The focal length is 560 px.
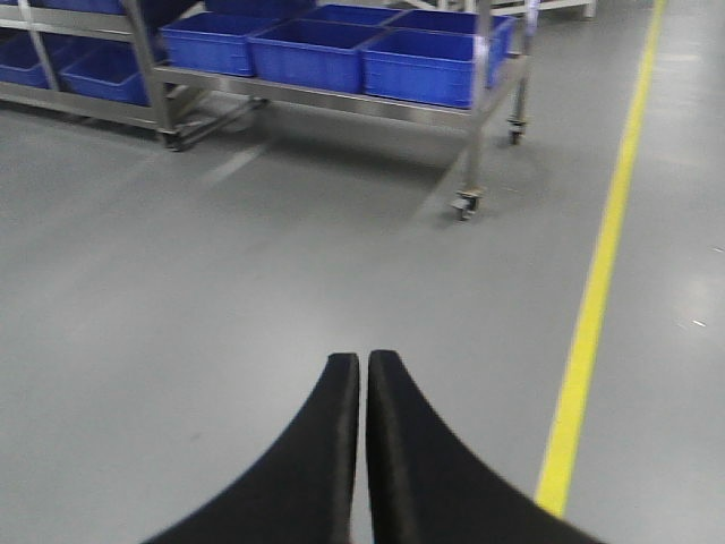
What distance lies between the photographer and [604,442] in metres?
1.280

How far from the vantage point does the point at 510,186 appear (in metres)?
2.264

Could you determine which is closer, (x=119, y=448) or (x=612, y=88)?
(x=119, y=448)

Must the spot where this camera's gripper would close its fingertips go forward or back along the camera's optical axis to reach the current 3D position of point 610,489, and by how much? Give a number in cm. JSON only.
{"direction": "forward", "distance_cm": 106.7}

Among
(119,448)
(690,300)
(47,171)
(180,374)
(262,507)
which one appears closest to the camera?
(262,507)

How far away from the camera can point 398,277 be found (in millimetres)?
1799

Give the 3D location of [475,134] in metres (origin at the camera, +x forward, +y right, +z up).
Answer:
(1.895, 0.388, 0.401)

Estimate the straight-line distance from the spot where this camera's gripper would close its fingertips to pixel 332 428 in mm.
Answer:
36

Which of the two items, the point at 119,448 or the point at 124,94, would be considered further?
the point at 124,94

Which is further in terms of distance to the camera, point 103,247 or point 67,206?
point 67,206

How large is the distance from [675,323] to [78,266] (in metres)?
1.868

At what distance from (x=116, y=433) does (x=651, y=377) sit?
1.323m

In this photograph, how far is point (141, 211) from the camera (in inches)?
86.53

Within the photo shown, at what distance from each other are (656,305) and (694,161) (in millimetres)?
1074

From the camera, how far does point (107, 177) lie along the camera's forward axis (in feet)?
8.008

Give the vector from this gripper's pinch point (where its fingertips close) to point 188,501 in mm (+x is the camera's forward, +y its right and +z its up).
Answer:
(1068, -359, -492)

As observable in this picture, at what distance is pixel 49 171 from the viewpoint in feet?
8.180

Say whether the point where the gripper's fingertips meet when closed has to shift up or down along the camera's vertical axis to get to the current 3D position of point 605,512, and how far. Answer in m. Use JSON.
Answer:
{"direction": "down", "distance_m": 0.497}

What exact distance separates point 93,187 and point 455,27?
163.7 centimetres

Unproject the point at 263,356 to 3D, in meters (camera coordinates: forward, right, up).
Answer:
(1.527, -0.263, -0.281)

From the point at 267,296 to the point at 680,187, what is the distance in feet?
5.470

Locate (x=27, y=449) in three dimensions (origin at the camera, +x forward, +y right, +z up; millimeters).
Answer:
(1309, -767, -455)

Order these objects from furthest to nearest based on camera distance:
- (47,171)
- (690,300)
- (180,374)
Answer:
(47,171)
(690,300)
(180,374)

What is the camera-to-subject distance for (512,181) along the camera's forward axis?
2.299 metres

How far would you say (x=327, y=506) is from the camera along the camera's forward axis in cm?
6.5

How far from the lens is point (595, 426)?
51.77 inches

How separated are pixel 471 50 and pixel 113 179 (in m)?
1.565
